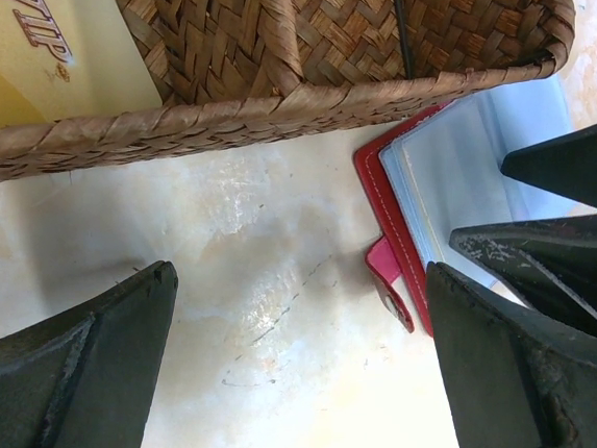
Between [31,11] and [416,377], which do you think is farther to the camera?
[416,377]

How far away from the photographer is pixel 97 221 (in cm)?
14.9

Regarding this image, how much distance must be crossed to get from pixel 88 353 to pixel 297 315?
0.357 feet

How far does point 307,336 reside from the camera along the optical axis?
19.2 cm

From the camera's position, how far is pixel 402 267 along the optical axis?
215 millimetres

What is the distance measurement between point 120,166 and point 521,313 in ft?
0.419

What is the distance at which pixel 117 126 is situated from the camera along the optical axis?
7.7cm

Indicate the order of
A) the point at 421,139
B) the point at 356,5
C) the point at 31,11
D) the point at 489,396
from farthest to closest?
the point at 421,139 > the point at 356,5 > the point at 31,11 > the point at 489,396

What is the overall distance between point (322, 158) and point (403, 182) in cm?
4.5

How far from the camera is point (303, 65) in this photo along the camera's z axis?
0.185m

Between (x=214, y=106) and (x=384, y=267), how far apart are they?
5.64 inches

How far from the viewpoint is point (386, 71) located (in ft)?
0.672

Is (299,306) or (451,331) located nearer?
(451,331)

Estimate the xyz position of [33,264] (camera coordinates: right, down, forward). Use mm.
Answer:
(-82, 12, 139)

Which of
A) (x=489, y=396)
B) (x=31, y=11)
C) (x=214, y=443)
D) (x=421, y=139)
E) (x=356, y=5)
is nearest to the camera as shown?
(x=489, y=396)

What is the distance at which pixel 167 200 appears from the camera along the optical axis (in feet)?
0.524

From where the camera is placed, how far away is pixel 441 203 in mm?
224

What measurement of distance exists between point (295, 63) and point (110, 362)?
77mm

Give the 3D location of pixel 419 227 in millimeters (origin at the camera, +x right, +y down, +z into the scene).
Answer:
(58, 2, 217)

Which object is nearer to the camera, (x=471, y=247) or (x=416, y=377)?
(x=471, y=247)

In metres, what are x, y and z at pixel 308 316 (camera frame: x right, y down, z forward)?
(0.004, 0.039, 0.192)

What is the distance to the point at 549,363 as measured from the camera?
0.251 feet

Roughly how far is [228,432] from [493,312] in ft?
0.390
